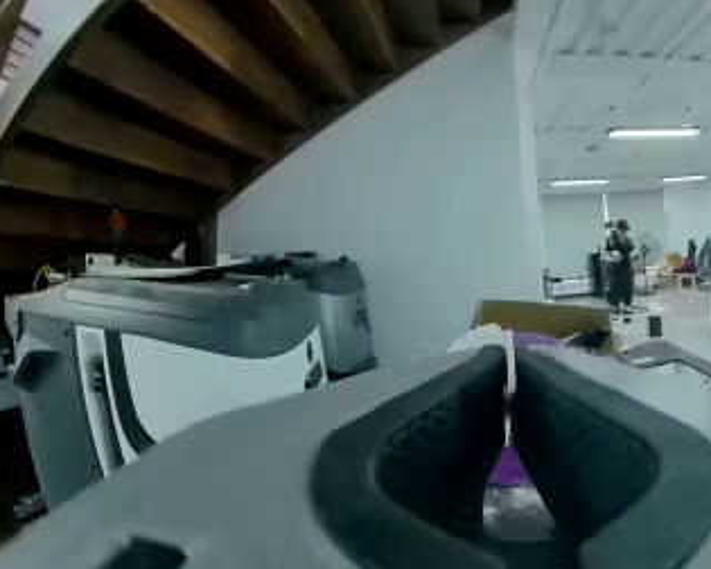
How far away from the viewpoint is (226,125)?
148.0 cm

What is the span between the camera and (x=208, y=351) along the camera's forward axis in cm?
63.0

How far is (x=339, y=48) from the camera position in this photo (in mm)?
1409

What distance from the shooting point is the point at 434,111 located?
5.278 feet

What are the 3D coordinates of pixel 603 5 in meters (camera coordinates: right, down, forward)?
(1.386, -1.653, 1.206)

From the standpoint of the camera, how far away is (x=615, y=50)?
5.321 feet

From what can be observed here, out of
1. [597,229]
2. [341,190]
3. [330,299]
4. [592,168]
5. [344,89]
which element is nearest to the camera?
[330,299]

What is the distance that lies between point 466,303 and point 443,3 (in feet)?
5.140

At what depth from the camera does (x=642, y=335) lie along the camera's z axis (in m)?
3.383

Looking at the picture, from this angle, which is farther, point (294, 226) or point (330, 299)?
point (294, 226)

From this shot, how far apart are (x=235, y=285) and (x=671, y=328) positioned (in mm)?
4960

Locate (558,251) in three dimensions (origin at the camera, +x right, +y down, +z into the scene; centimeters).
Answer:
(288.9, -35.3, 440.1)

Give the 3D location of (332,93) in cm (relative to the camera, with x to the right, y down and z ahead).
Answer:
(-16.9, -93.9, 162.1)

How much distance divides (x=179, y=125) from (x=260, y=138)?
18.59 inches

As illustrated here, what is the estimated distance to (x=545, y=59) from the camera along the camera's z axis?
164.5 cm

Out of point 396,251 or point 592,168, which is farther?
point 592,168

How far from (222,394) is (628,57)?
3.128m

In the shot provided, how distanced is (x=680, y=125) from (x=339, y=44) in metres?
3.862

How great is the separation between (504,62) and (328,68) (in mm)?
975

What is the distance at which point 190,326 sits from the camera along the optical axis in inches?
25.25

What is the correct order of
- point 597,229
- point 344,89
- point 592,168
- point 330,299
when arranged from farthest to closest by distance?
point 597,229
point 592,168
point 344,89
point 330,299

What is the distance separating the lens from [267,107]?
1492mm

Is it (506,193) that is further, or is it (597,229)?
(597,229)
